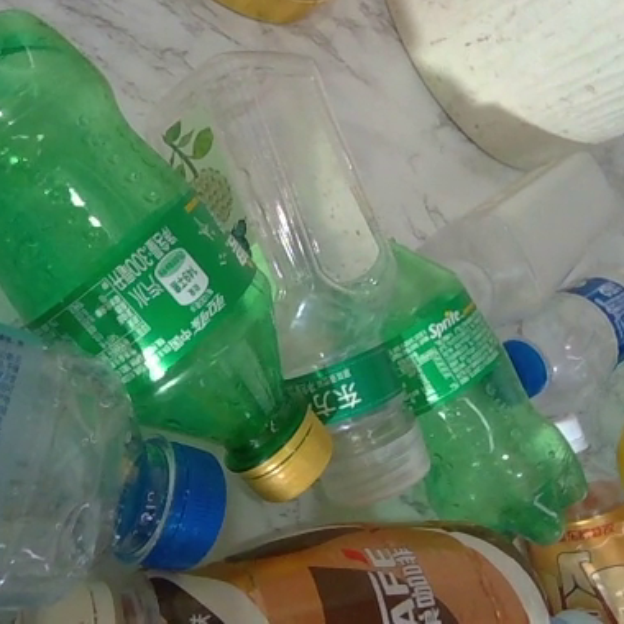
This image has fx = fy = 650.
the on-screen vertical direction for getting the gold cap near (x=288, y=458) to the brown coffee bottle near (x=375, y=577) is down
As viewed by the camera, the brown coffee bottle near (x=375, y=577) sits, relative to the gripper fingers, on the right.
